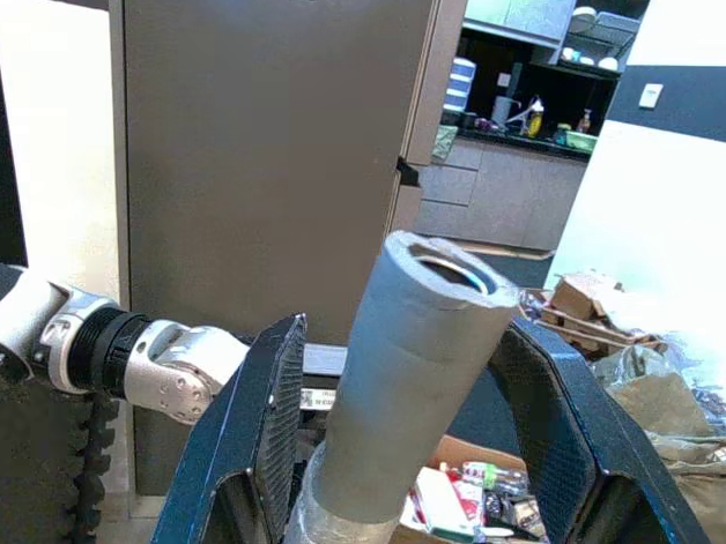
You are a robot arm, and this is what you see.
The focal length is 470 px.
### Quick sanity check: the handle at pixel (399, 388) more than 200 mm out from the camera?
No.

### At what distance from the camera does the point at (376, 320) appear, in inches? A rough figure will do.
About 3 in.

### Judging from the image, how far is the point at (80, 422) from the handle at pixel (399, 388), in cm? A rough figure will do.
About 95 cm.

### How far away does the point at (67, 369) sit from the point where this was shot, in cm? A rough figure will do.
About 30 cm.

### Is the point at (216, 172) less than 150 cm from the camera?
Yes.

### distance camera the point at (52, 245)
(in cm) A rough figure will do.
About 86 cm.

